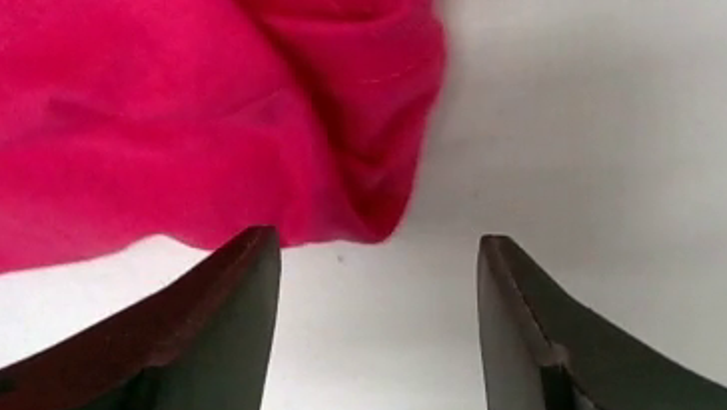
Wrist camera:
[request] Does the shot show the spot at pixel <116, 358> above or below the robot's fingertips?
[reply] In the shot, the spot at pixel <116, 358> is below the robot's fingertips.
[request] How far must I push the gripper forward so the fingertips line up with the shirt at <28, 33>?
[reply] The shirt at <28, 33>: 48 millimetres.
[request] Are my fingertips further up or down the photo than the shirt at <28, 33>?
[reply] In the photo, the fingertips appear further down.
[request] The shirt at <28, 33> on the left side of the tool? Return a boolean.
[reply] True
